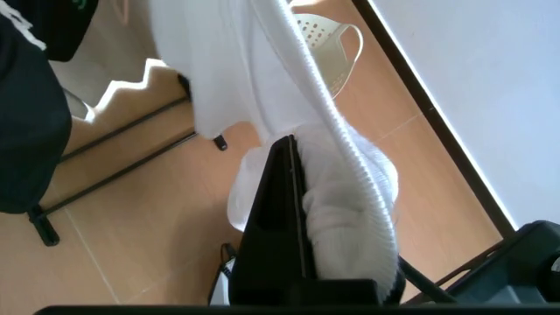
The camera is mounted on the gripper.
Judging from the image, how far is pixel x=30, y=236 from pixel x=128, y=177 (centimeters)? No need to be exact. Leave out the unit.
41

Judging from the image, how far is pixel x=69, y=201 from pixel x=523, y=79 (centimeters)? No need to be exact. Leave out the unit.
181

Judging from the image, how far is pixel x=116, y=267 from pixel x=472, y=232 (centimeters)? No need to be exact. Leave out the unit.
165

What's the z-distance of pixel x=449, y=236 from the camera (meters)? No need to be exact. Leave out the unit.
1.40

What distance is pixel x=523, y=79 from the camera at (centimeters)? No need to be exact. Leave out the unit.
106

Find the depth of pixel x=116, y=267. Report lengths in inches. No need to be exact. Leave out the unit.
45

